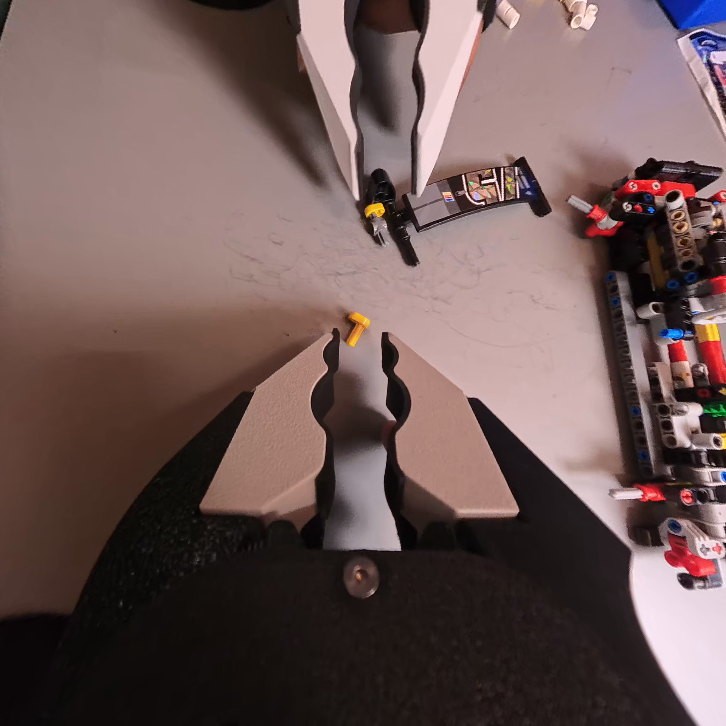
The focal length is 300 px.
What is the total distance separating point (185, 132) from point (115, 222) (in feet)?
0.214

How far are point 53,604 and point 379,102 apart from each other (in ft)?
0.995

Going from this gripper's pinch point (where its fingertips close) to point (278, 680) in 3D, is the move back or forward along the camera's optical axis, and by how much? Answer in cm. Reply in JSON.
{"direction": "back", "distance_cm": 11.3}

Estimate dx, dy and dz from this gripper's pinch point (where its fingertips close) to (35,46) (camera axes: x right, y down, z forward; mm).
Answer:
(-179, -159, 14)

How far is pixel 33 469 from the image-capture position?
129 mm

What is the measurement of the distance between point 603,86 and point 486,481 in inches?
12.59

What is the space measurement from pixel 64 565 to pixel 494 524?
168mm

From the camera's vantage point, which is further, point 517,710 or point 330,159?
point 330,159

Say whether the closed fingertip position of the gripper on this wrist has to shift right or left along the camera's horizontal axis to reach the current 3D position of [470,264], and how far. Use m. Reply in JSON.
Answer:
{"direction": "right", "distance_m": 0.064}

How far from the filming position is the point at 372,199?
16.9 centimetres

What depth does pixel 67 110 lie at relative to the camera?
16.3cm

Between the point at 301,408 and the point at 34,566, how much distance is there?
13.7cm

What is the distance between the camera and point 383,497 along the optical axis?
0.148m

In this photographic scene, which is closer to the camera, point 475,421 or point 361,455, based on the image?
point 475,421

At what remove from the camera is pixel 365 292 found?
0.550ft

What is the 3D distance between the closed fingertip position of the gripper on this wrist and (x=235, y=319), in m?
0.065

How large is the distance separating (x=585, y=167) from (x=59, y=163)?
314mm

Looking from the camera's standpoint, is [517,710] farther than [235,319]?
No

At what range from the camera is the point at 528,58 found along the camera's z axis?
0.726ft

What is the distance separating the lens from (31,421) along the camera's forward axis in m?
0.132

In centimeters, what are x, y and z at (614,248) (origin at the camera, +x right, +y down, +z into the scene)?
(15.8, -7.2, 19.1)

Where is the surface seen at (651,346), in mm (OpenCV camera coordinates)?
(177, -10, 187)

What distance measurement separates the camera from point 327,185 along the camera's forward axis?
177mm

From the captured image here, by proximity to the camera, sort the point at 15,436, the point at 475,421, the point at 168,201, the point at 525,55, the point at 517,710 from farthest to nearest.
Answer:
the point at 525,55
the point at 168,201
the point at 15,436
the point at 475,421
the point at 517,710

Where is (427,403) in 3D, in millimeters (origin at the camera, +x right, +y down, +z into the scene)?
(19, 12, 91)

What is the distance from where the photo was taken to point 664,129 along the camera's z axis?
0.747 ft

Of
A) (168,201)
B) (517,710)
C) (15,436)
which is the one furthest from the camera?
(168,201)
